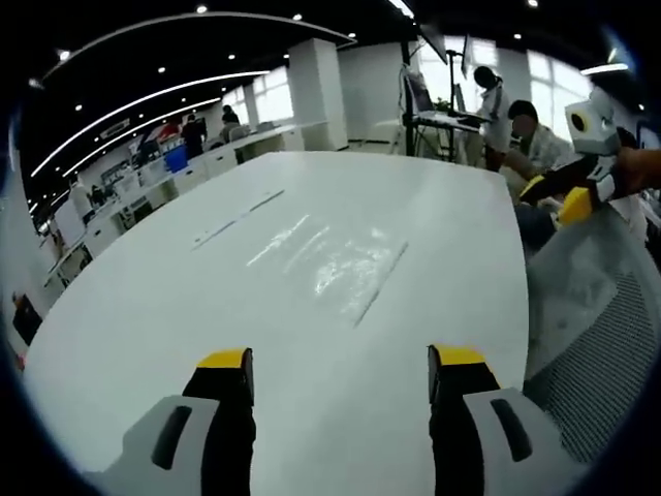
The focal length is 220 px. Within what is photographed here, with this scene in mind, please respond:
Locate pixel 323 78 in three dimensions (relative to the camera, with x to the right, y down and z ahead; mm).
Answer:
(-288, -3693, 3675)

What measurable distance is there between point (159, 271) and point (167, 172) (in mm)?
1949

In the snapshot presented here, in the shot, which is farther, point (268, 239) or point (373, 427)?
point (268, 239)

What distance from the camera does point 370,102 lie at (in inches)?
159.56

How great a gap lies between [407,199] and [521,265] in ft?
1.421

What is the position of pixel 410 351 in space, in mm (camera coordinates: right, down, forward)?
(92, 129, 244)

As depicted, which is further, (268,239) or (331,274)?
(268,239)

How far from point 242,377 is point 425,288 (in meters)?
0.329

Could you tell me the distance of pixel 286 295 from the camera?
340 millimetres

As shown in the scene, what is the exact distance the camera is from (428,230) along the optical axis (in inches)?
20.59

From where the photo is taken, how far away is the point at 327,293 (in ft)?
1.123

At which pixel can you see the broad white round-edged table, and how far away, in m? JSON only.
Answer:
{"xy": [155, 310], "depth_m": 0.285}

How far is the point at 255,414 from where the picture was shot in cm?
17.2

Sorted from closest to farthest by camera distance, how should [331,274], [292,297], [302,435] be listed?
1. [302,435]
2. [292,297]
3. [331,274]

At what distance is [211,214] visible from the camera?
0.661 meters

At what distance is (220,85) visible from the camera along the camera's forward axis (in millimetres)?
4117

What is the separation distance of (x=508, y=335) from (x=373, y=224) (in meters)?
0.407

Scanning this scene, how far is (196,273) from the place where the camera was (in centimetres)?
38.3
